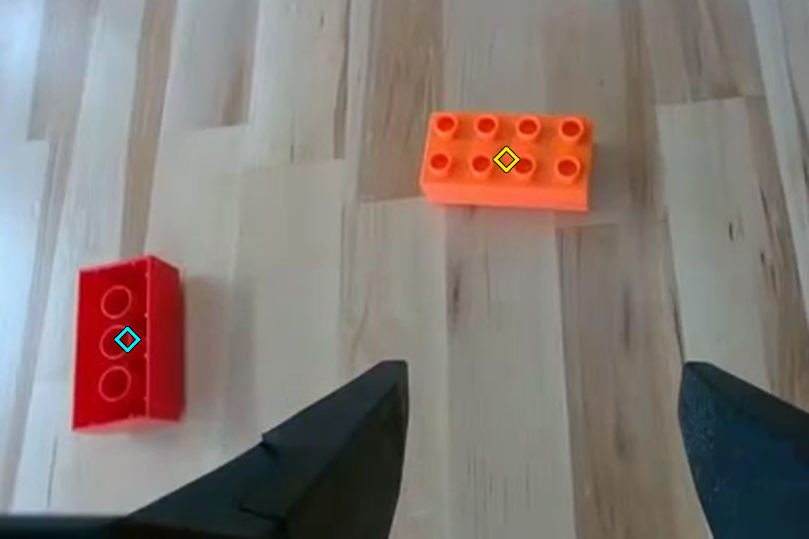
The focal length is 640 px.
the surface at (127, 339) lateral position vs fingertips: Left: 0.154 metres
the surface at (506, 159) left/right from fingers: Left: 0.007 metres
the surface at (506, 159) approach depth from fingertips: 0.148 metres
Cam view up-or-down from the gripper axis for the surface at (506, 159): Up
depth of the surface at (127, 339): 0.249 metres
